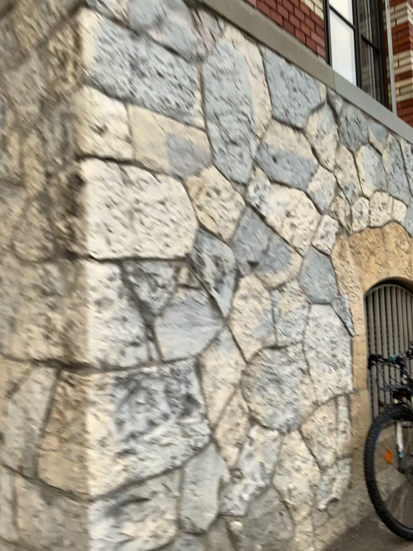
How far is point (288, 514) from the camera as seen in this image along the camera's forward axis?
2.31m

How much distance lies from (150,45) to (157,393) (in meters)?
1.40

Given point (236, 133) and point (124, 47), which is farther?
point (236, 133)

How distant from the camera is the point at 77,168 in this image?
1.62 m

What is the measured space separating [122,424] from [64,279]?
548 mm

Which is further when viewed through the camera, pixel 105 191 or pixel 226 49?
pixel 226 49

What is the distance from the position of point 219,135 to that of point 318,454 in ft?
5.85

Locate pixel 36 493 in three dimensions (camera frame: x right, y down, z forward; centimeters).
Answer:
(-63, 83, 172)

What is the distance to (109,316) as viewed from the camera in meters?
1.62

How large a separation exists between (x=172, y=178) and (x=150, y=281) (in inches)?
17.5

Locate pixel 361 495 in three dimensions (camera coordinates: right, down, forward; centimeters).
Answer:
(98, 141, 289)

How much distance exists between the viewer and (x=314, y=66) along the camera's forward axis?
9.50 feet

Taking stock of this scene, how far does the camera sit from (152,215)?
1.79m

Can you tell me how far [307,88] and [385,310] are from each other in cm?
167

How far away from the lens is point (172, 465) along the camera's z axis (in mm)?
1782

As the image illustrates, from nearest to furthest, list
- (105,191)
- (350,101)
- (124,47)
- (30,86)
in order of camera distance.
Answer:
(105,191) → (124,47) → (30,86) → (350,101)

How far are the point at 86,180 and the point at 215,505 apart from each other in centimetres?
142

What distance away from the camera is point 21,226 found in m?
1.97

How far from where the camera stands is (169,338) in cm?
182

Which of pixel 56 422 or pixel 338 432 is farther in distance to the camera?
pixel 338 432

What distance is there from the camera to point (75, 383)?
158cm

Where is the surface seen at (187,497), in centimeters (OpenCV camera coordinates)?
(-7, 90, 183)

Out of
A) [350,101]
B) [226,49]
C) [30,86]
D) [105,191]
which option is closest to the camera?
[105,191]
